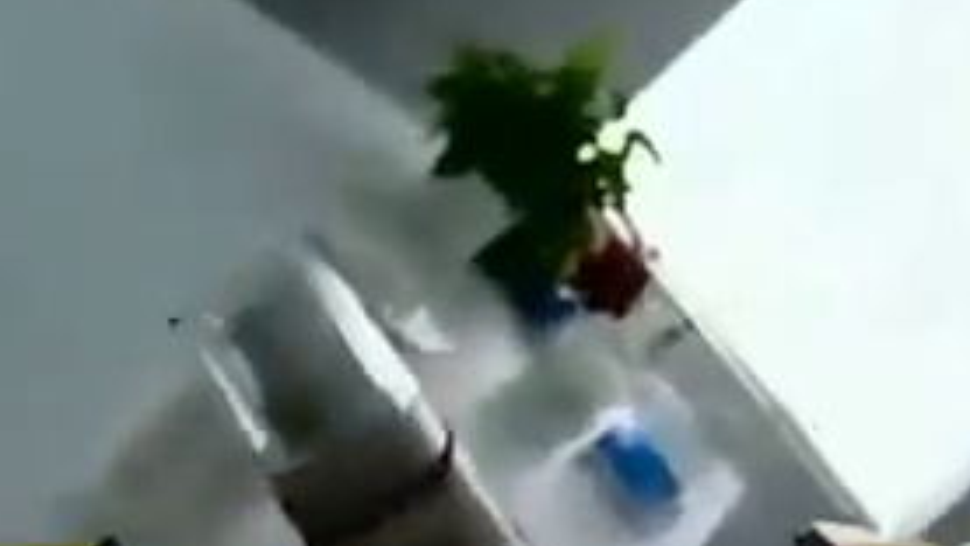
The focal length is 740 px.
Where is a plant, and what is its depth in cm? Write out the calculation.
Pixel: (530, 134)
Edge pixels: (478, 47), (605, 218)
Size in the image = √((605 − 478)² + (218 − 47)²) = 213 px
Physical size ≈ 32.5 cm
Distance from the camera = focal length × physical size / size in the image = 740 × 32.5 / 213 = 112.9 cm
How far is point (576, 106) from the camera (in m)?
1.094
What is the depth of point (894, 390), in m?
1.919
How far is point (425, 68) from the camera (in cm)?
295.2
